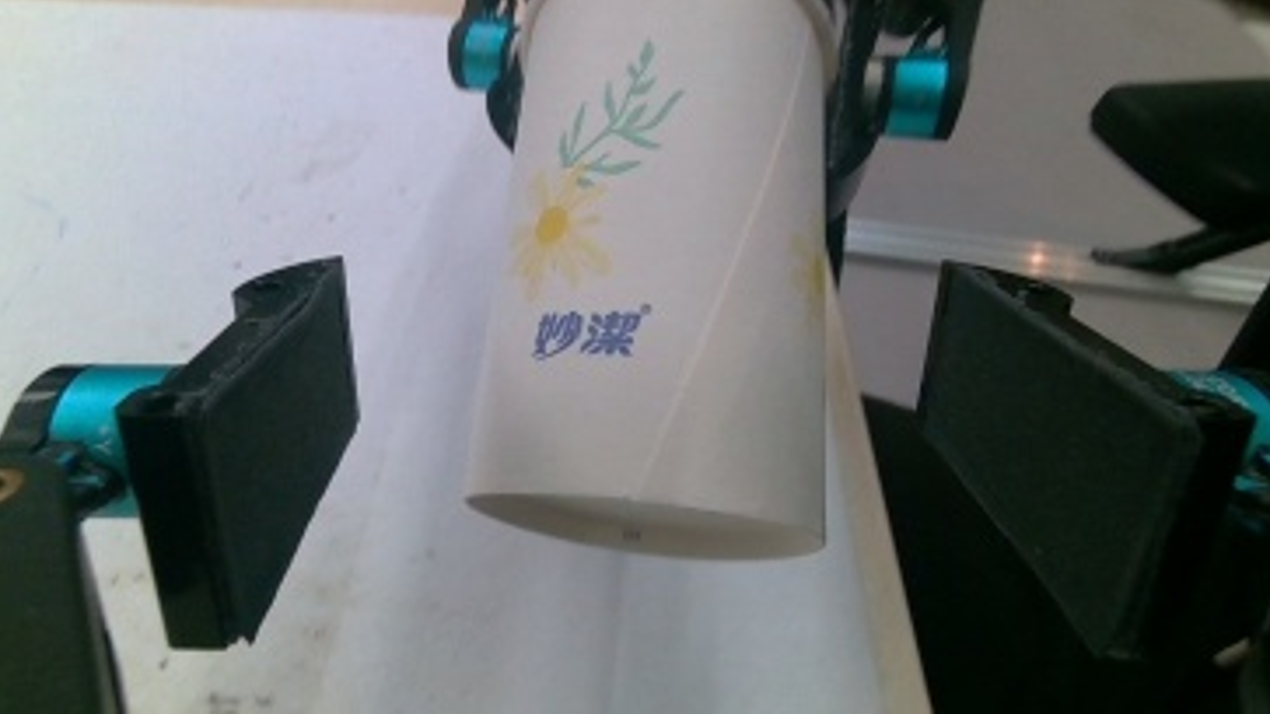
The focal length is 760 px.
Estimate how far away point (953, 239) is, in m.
1.213
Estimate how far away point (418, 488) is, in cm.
22.9
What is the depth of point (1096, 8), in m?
1.820
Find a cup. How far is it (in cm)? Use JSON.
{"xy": [669, 278], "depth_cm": 10.3}
